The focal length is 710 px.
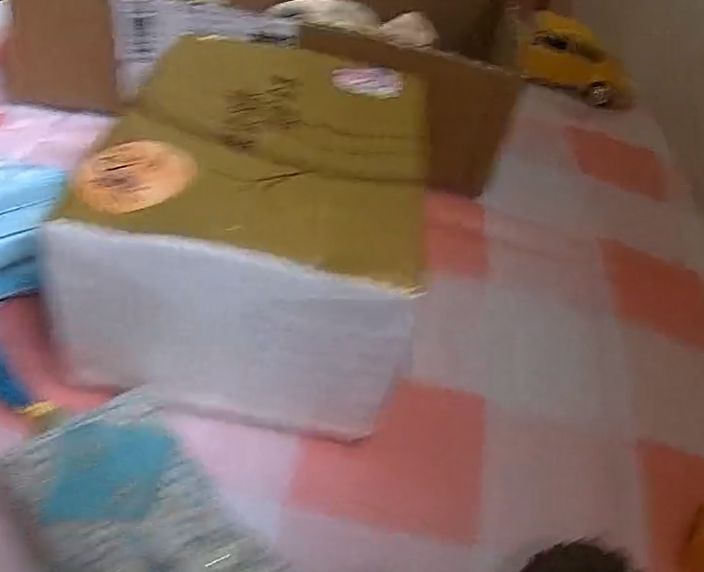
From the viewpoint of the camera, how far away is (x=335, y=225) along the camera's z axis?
0.179 meters

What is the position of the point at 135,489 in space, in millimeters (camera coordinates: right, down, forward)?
(-49, 46, 154)

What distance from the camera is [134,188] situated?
0.577 ft

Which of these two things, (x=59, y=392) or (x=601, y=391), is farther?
(x=601, y=391)

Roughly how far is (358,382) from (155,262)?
0.060 m

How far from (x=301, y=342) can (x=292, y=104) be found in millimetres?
84

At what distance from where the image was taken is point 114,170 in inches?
7.10

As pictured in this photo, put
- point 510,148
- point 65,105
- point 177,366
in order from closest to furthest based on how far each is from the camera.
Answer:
point 177,366, point 65,105, point 510,148

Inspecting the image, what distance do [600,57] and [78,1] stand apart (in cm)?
31.6

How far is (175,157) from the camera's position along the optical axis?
0.189 meters

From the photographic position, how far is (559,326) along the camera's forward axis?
0.858ft

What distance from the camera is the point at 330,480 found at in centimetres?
19.2

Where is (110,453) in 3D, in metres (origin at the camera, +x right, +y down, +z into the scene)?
(-0.057, 0.039, 0.160)

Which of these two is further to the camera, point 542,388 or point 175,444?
point 542,388

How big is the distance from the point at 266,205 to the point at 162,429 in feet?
0.203

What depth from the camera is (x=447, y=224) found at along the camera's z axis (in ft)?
0.969

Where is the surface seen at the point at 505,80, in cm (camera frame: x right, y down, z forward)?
(6.3, -8.2, 27.3)

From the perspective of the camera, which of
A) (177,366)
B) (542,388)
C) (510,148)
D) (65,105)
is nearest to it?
(177,366)

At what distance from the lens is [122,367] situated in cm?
19.0

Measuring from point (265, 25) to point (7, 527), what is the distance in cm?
20.8

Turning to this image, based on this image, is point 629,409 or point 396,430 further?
point 629,409

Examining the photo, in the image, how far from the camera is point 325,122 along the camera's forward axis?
0.217 m

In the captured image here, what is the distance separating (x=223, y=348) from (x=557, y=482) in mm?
109
